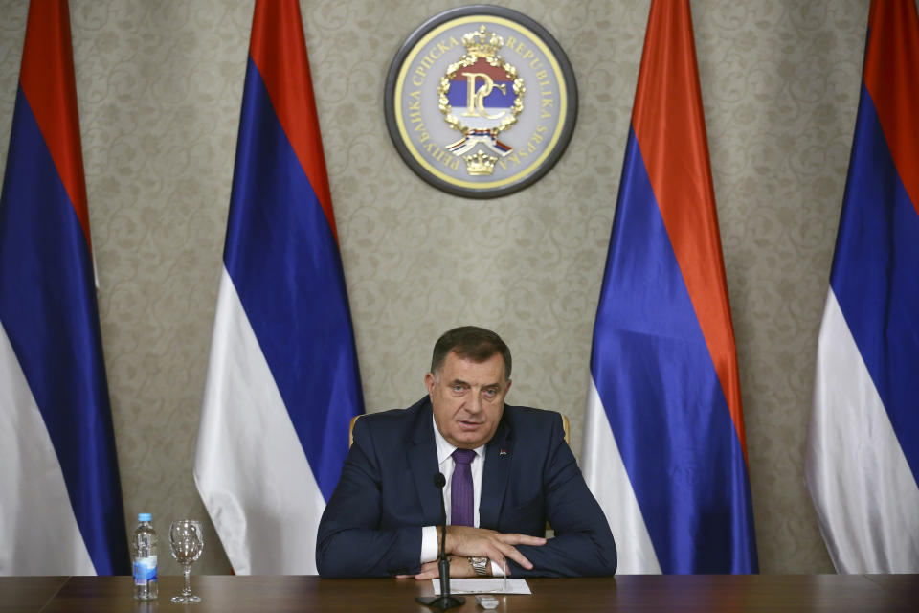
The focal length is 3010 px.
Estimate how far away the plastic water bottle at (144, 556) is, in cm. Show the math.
Edge pixels: (143, 513), (145, 600)
Real size across the view: about 19.4 cm
Apparent size = sqrt((145 - 143)^2 + (600 - 513)^2) = 87 px
Distance = focal length * real size / apparent size = 3010 * 19.4 / 87 = 671.2 cm
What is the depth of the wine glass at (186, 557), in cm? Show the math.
Edge pixels: (186, 520), (186, 603)
Real size across the view: about 18.9 cm
Apparent size = 603 - 520 = 83 px
Distance = focal length * real size / apparent size = 3010 * 18.9 / 83 = 685.4 cm
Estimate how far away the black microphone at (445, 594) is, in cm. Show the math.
Edge pixels: (434, 475), (456, 608)
Real size across the view: about 29.7 cm
Apparent size = sqrt((456 - 434)^2 + (608 - 475)^2) = 135 px
Distance = focal length * real size / apparent size = 3010 * 29.7 / 135 = 662.2 cm
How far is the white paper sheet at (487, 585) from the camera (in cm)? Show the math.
Edge pixels: (432, 586), (529, 586)
Real size across the view: about 21.9 cm
Apparent size = 529 - 432 = 97 px
Distance = focal length * real size / apparent size = 3010 * 21.9 / 97 = 679.6 cm
